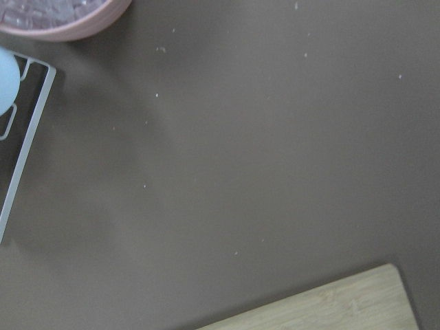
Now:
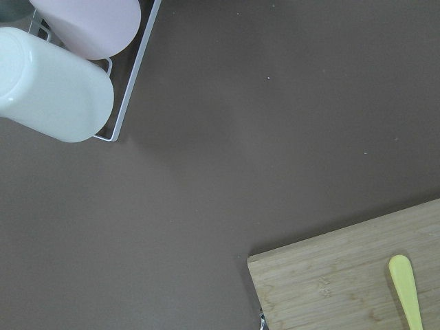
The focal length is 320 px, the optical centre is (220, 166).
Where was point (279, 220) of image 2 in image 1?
[160, 316]
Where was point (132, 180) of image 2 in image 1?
[17, 282]
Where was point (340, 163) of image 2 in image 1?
[214, 262]
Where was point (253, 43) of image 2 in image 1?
[130, 151]
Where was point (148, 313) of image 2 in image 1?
out of view
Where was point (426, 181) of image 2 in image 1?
[291, 276]
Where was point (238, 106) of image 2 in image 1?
[118, 210]
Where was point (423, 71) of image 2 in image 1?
[284, 176]
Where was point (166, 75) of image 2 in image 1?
[47, 181]
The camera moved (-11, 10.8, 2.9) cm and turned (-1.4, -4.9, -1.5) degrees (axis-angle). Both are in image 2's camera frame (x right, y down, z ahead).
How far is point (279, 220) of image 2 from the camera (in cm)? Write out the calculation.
Same point in image 1: (160, 316)
Lens distortion: small
Without the rotation = (160, 316) rotated by (1.4, 4.9, 1.5) degrees = (185, 304)
Disparity in x = 185 − 279 = -94 px
Pixels from centre = 185 − 220 = -35 px
Depth = (focal length × move right − pixels from centre × move ahead) ÷ disparity = (320 × (-11) − (-35) × 2.9) ÷ (-94) = (-3520 − (-101.5)) ÷ (-94) = -3418.5 ÷ (-94) = 36.4 cm
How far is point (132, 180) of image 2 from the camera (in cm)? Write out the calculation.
Same point in image 1: (17, 282)
Lens distortion: small
Without the rotation = (17, 282) rotated by (1.4, 4.9, 1.5) degrees = (52, 263)
Disparity in y = 263 − 180 = 83 px
Pixels from centre = 263 − 166 = 97 px
Depth = (focal length × move down − pixels from centre × move ahead) ÷ disparity = (320 × 10.8 − 97 × 2.9) ÷ 83 = (3456 − 281.3) ÷ 83 = 3174.7 ÷ 83 = 38.2 cm
